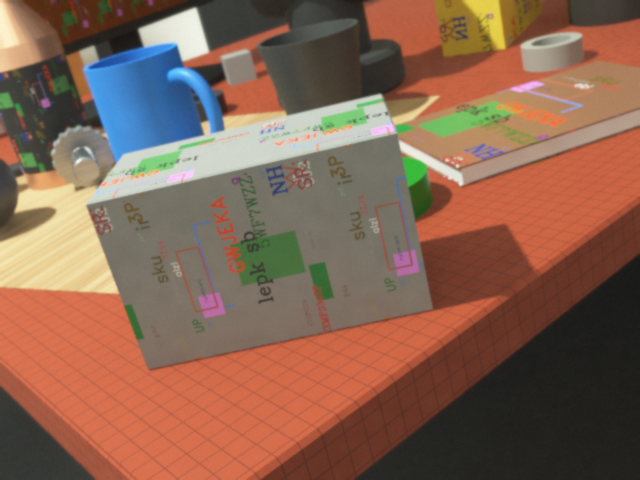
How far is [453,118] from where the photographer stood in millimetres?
532

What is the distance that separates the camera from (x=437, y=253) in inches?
14.76

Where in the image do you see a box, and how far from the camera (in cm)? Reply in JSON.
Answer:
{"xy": [263, 233], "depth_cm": 31.2}

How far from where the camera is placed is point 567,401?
59.24 inches

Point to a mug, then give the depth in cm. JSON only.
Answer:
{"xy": [150, 99], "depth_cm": 52.7}

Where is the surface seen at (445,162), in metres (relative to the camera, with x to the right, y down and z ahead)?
(0.073, -0.045, 0.456)

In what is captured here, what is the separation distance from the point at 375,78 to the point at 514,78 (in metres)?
0.12

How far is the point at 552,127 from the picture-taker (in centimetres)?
46.7

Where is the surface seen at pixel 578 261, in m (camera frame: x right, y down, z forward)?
(0.117, 0.010, 0.353)

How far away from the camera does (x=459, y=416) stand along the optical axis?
60.61 inches

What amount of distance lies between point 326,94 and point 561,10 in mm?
392

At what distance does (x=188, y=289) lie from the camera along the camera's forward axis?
32.1 centimetres

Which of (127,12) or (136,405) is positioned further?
(127,12)

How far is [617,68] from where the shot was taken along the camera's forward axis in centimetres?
55.0

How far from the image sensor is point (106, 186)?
0.32 metres

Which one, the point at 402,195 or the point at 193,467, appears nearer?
the point at 193,467

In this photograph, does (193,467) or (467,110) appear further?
(467,110)

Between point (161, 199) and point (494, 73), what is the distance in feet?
1.44

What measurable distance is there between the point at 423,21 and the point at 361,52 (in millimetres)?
340
